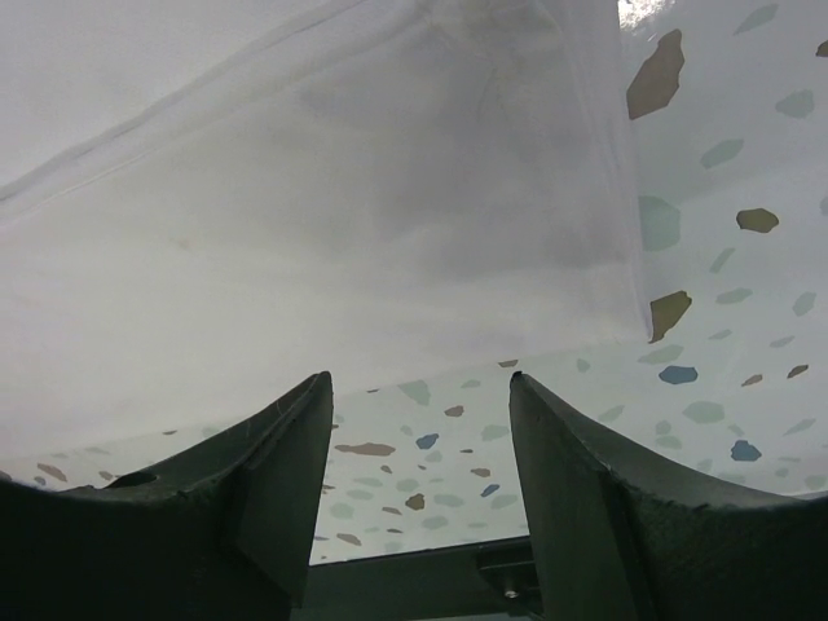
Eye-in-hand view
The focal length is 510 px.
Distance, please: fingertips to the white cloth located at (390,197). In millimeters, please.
I estimate 59 mm.
